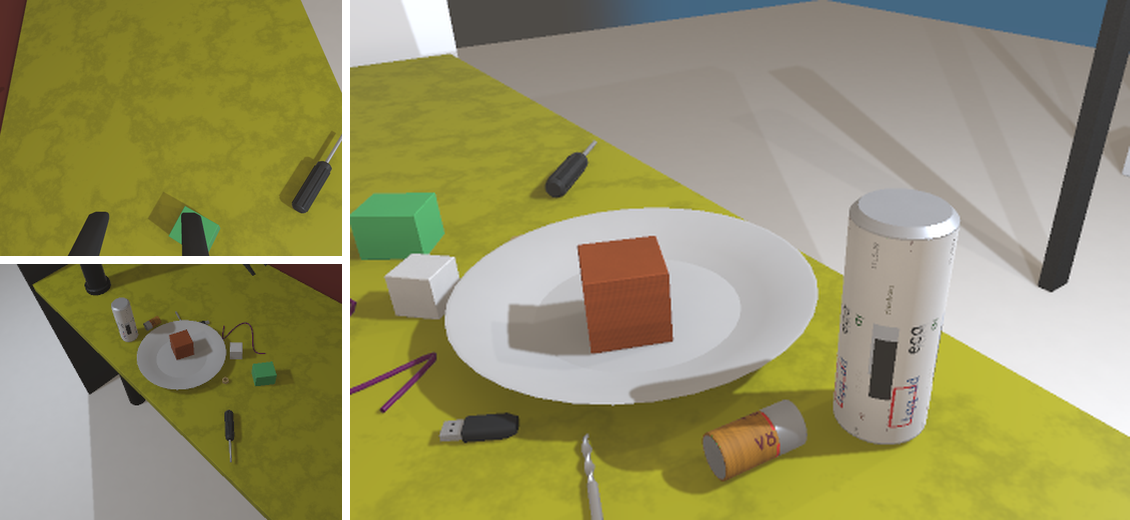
If I'm looking through this camera, how far away is the screwdriver near (313, 183)? Answer in a sentence.
Answer:
The distance from the camera to the screwdriver near (313, 183) is 15.4in.
Is the separation between the point at (137, 137) and the camera under 9in? Return a boolean.
Answer:
False
Find the depth of the point at (95, 56). Answer in a sentence.
Answer:
The point at (95, 56) appears at a camera distance of 24.3in.
What's the distance to the point at (289, 196) from the camera position? Answer in a sentence.
Answer:
The point at (289, 196) is at a depth of 16.2in.
